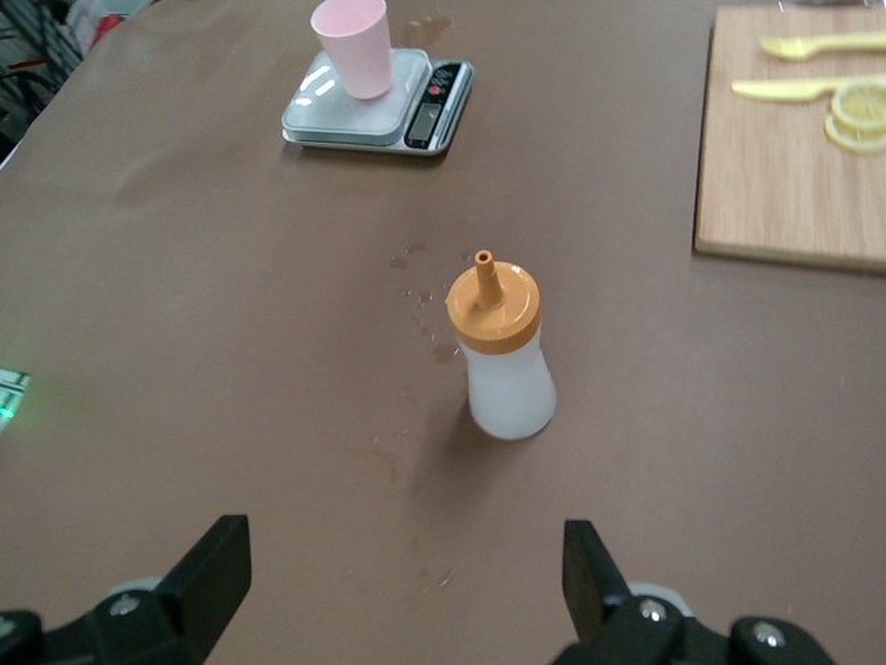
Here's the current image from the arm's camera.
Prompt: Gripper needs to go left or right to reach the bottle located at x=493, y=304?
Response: That's right.

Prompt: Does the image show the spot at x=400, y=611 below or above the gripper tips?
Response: The spot at x=400, y=611 appears below the gripper tips in the image.

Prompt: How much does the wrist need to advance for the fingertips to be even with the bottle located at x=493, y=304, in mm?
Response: Still 145 millimeters.

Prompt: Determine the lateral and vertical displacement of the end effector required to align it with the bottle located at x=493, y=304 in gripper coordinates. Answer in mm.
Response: You'd move 39 millimeters right and 61 millimeters up.

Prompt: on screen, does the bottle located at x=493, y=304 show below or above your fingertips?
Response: In the picture, the bottle located at x=493, y=304 is above the fingertips.

